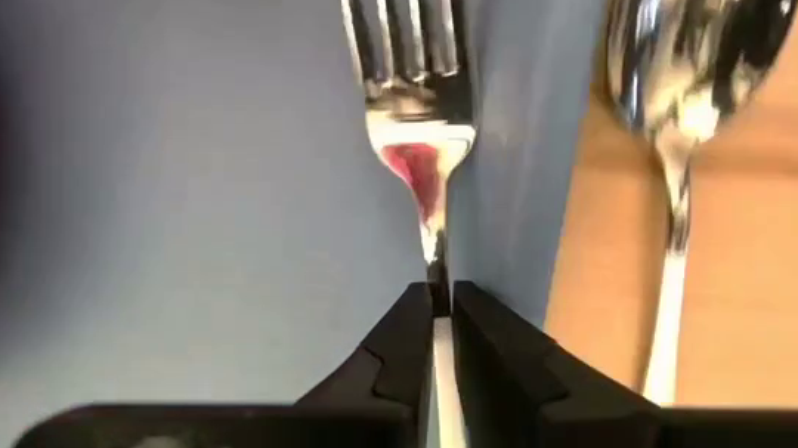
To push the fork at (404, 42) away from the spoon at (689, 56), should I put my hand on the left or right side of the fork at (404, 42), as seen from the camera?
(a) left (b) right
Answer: (b) right
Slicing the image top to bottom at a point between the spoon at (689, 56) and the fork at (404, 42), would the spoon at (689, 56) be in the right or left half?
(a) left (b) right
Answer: (b) right
